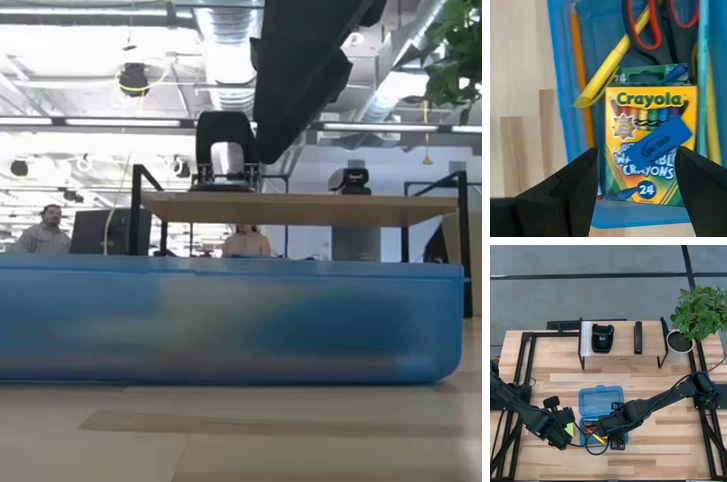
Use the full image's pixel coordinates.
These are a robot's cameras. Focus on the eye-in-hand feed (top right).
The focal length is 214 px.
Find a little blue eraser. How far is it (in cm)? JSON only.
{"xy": [665, 139], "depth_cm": 16.4}
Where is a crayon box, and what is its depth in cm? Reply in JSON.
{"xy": [622, 145], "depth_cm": 17.6}
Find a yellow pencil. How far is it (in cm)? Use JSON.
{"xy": [606, 68], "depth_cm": 19.3}
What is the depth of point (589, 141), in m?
0.20
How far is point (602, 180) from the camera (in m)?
0.20
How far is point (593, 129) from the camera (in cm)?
20.5
